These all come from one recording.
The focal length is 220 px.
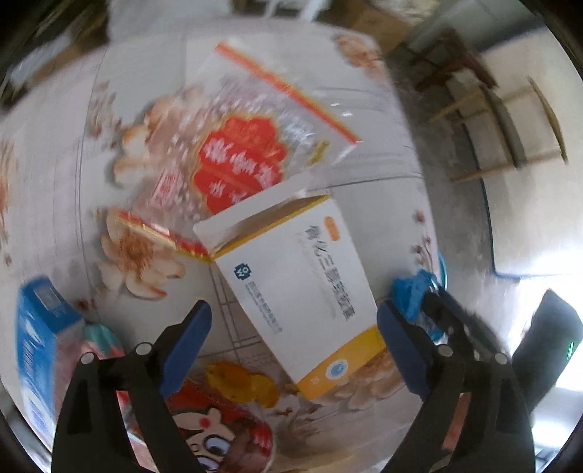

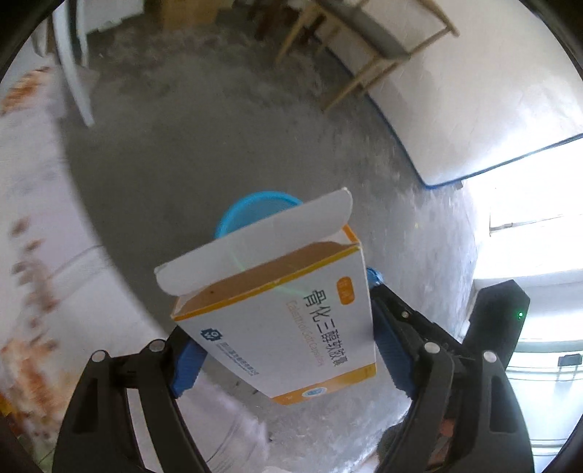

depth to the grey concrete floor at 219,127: 65.4 cm
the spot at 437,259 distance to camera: 108.7 cm
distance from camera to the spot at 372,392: 79.5 cm
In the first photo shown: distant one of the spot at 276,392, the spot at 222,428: the spot at 276,392
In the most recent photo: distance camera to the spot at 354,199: 85.3 cm
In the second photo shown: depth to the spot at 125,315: 13.5 cm
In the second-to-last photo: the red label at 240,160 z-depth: 15.5 cm
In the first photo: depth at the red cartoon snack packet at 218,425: 8.7 cm
